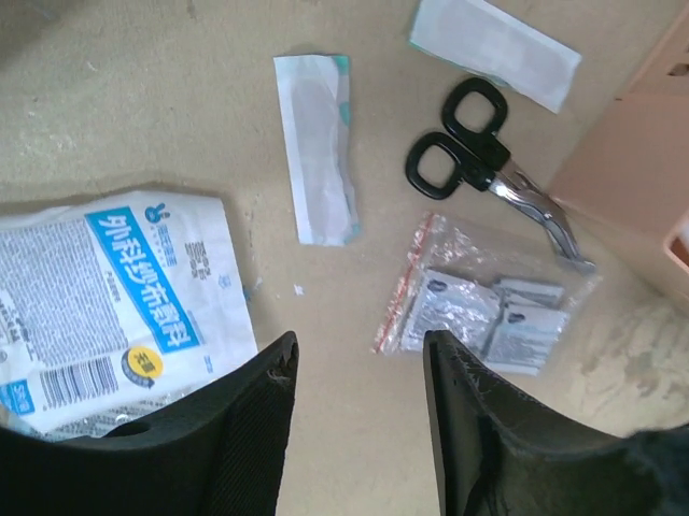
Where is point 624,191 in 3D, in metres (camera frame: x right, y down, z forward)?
(0.131, -0.031, 0.204)

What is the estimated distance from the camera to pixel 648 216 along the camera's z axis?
0.18 metres

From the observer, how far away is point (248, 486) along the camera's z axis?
0.294ft

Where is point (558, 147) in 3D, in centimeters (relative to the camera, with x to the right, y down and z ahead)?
(11.9, -6.1, 24.6)

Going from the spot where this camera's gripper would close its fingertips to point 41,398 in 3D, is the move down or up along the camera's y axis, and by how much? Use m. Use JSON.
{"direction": "down", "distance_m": 0.035}

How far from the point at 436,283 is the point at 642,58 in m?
0.17

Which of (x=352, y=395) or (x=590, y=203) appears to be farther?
(x=352, y=395)

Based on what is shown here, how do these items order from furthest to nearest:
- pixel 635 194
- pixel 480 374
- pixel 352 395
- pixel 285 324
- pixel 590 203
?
pixel 352 395
pixel 285 324
pixel 590 203
pixel 635 194
pixel 480 374

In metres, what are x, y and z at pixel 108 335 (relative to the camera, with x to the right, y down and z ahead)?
(-0.104, 0.035, 0.216)

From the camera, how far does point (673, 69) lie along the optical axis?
0.712 ft

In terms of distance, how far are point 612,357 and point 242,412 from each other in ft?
1.03

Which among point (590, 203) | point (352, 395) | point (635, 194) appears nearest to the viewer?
point (635, 194)

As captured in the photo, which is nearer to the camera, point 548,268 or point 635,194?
point 635,194

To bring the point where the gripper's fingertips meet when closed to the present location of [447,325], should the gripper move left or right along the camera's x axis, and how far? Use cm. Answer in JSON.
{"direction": "right", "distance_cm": 5.2}

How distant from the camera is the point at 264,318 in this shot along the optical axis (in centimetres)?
25.4

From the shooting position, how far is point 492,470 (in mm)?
66

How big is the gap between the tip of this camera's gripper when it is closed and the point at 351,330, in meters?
0.12

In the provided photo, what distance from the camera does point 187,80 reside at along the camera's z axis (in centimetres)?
20.5

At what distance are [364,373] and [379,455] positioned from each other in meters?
0.07

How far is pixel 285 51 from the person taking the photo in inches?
8.14

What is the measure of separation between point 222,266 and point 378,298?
0.286 feet

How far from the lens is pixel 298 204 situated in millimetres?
228

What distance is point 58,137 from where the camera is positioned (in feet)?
0.67

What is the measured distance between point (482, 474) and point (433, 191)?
182 mm

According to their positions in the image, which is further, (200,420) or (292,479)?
(292,479)

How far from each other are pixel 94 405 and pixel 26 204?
93 mm

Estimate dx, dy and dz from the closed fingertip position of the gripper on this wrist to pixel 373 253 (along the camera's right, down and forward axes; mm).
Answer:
(7, -29, 102)
